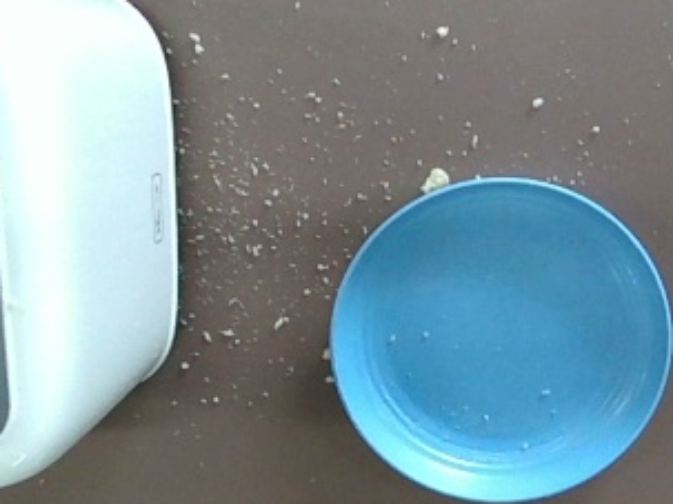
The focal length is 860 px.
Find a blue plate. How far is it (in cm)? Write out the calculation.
Location: (505, 338)
Edges: (329, 340), (671, 340)
Size in the image = 671 − 329 = 342 px
Actual size ≈ 19.7 cm
Depth = focal length × actual size / size in the image = 860 × 19.7 / 342 = 49.5 cm
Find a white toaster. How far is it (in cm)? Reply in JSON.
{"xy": [54, 158], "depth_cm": 34.9}
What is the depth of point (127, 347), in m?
0.431
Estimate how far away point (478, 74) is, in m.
0.487
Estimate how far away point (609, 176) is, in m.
0.502
